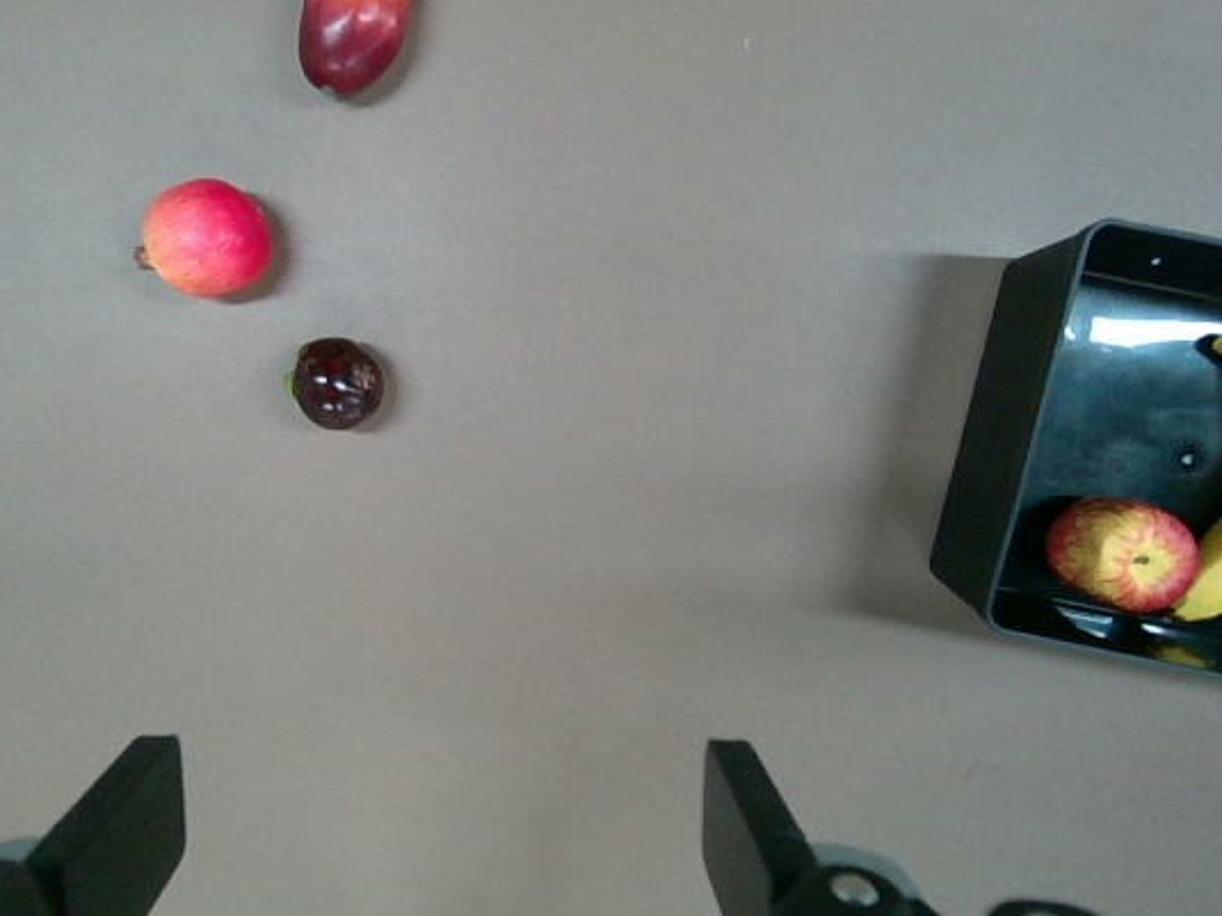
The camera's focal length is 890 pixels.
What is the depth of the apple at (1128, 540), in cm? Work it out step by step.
Real span: about 6.7 cm
Opposite edges: (1103, 604), (1144, 503)
Apparent span = sqrt((1144 - 1103)^2 + (604 - 503)^2) = 109 px
Distance from the camera = focal length * real span / apparent span = 890 * 6.7 / 109 = 54.7 cm
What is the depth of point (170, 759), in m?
0.147
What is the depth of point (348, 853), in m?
0.656
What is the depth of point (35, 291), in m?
0.625
